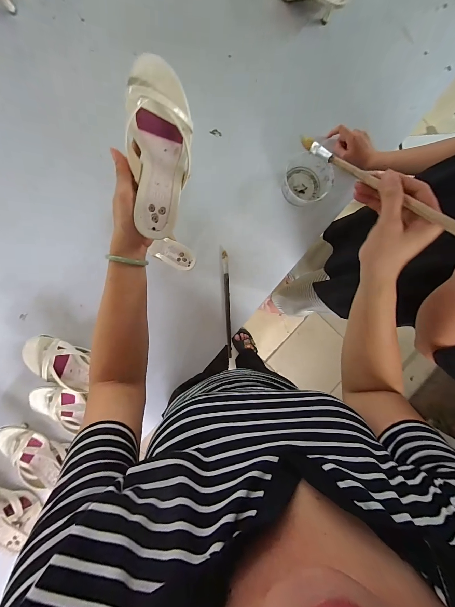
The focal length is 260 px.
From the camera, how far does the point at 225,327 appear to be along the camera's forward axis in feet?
2.188

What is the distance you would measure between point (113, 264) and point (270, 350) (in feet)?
3.990

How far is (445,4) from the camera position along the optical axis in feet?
2.178

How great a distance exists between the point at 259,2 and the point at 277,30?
7.9cm

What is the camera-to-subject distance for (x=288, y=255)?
0.673 meters

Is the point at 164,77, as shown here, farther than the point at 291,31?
No

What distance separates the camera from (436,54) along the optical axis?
667 mm

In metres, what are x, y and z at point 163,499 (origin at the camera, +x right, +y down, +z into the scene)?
(-0.053, 0.163, 0.214)

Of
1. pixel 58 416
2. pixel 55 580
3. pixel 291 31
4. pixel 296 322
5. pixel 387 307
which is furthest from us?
pixel 296 322

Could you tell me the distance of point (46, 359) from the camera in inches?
21.29

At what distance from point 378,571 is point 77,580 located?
0.636 ft

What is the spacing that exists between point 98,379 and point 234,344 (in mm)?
1008

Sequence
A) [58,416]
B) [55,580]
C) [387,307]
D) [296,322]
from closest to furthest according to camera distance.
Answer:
[55,580], [387,307], [58,416], [296,322]

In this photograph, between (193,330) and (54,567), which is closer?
(54,567)

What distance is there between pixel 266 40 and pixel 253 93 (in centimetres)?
12.3

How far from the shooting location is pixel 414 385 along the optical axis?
1.500m

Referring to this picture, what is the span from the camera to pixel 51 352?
0.544 m

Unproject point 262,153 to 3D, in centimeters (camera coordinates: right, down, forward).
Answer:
(9.2, -39.9, 68.5)

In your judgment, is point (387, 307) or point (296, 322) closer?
point (387, 307)

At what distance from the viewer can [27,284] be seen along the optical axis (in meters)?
0.663

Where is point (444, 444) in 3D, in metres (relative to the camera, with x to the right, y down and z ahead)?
(0.242, 0.157, 0.287)

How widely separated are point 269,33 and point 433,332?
2.599 feet

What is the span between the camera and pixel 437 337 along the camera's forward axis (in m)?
0.371
